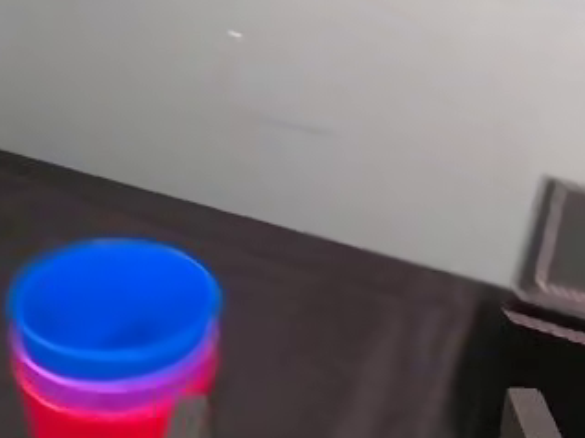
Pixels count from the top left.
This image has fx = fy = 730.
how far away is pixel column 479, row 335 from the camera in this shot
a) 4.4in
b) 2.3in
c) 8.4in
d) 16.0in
d
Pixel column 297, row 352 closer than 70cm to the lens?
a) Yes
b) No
a
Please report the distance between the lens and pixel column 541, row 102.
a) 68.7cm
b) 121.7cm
a
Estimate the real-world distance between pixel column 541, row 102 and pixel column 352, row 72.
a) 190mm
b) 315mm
a
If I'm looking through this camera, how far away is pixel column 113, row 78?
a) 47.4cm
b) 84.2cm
b
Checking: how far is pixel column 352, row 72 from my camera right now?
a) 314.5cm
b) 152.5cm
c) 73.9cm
c
